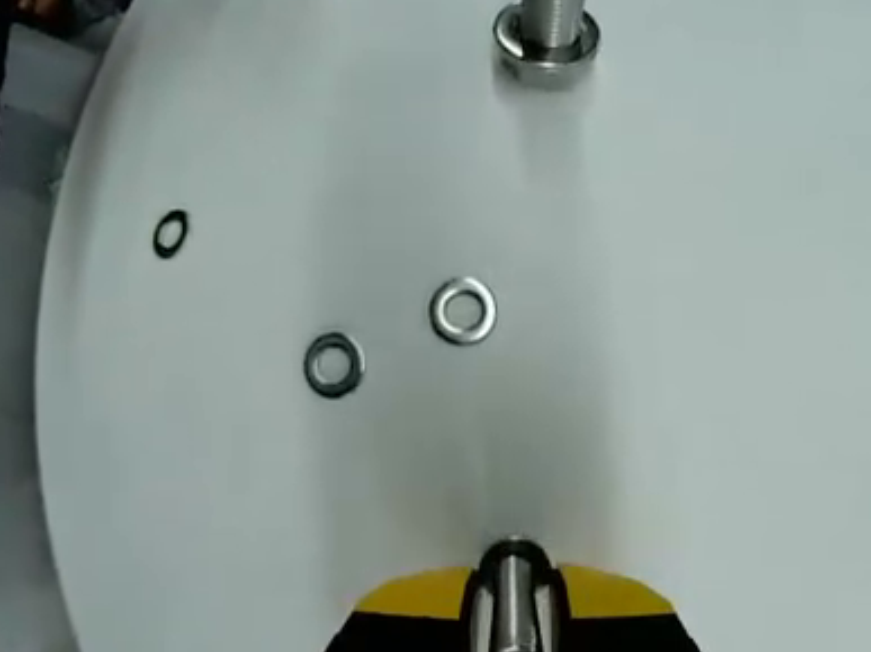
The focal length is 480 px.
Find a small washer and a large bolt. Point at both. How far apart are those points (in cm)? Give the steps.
Small washer: at (460, 288), depth ~ 13.7 cm
Large bolt: at (550, 37), depth ~ 12.5 cm
Difference across the image ~ 8.6 cm
Depth difference = 13.7 - 12.5 = 1.2 cm
Straight-line distance = sqrt(difference across the image**2 + depth difference**2) = sqrt(8.6**2 + 1.2**2) = 8.7 cm
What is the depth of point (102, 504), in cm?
13.3
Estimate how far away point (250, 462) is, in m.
0.133
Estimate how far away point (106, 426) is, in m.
0.136
